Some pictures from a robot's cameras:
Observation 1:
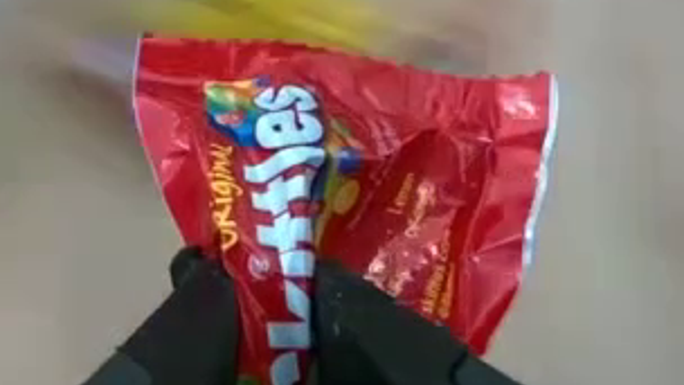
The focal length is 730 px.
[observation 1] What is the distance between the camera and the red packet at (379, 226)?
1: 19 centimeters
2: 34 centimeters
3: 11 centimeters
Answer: 3
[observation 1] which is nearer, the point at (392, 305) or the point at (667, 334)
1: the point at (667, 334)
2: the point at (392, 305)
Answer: 2
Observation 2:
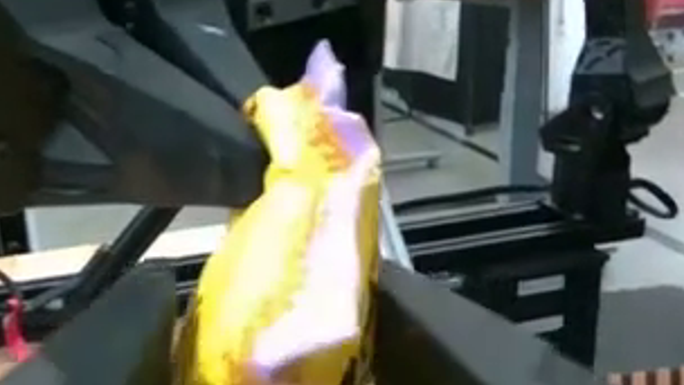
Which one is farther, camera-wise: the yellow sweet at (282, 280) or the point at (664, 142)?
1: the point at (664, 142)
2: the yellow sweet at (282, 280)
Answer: 1
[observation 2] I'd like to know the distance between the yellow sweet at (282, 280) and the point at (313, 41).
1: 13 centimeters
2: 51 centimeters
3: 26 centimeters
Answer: 1
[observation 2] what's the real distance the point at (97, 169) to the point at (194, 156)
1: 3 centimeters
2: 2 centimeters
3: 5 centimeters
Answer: 1
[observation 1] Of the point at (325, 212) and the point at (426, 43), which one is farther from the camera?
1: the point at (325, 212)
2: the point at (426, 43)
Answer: 2
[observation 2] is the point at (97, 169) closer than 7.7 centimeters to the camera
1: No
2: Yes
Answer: 1
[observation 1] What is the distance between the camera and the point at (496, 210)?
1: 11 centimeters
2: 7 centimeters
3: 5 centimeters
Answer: 1
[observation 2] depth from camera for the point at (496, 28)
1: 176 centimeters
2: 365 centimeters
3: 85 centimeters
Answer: 2
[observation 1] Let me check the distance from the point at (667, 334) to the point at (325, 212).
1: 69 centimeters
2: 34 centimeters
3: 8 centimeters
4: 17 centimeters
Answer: 4
